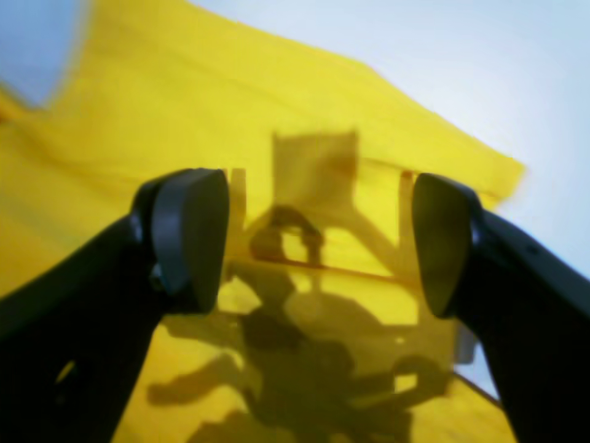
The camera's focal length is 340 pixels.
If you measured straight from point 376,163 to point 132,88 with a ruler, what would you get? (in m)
0.115 m
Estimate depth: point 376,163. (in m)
0.138 m
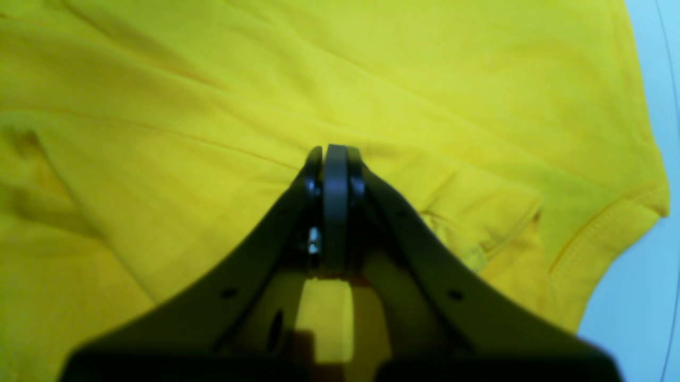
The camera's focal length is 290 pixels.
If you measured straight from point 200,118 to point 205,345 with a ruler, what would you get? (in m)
0.121 m
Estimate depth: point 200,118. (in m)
0.140 m
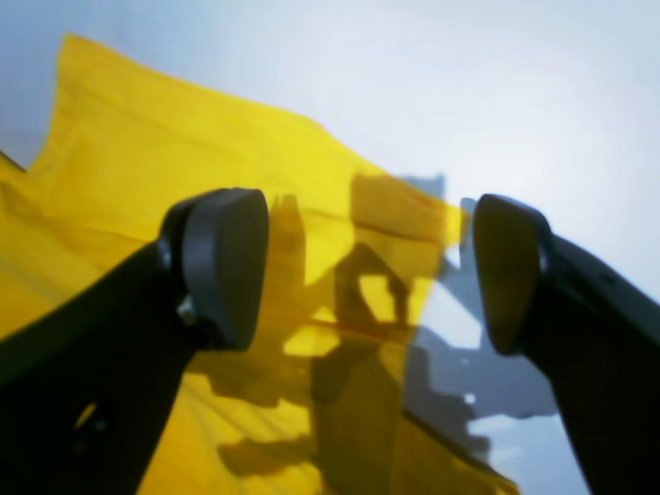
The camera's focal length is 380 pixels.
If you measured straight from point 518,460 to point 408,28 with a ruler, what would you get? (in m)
0.177 m
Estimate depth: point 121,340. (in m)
0.065 m
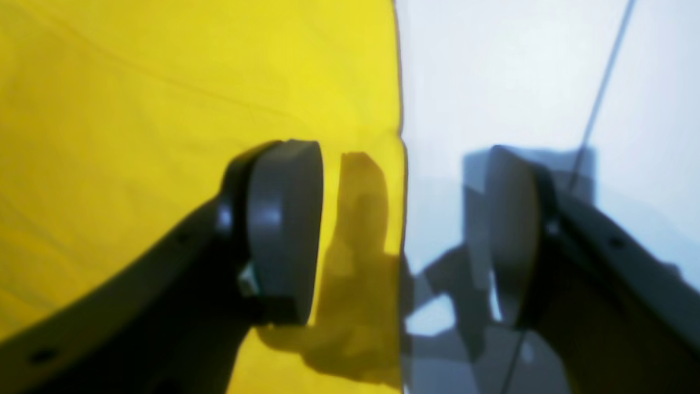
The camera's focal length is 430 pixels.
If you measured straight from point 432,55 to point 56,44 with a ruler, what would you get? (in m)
0.167 m
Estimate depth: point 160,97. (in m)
0.186 m
